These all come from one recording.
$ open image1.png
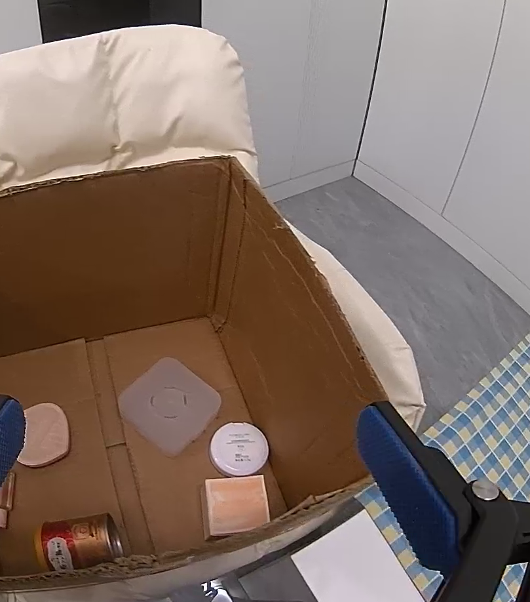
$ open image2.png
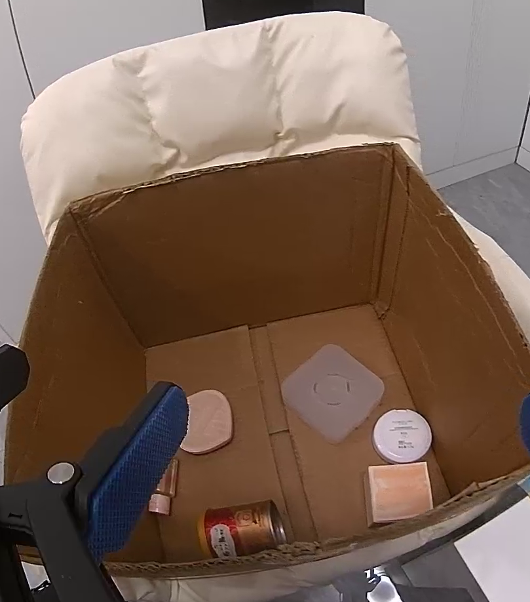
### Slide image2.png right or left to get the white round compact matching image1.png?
Left.

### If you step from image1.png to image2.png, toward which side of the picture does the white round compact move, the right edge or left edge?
Right edge.

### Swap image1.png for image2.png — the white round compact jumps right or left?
Right.

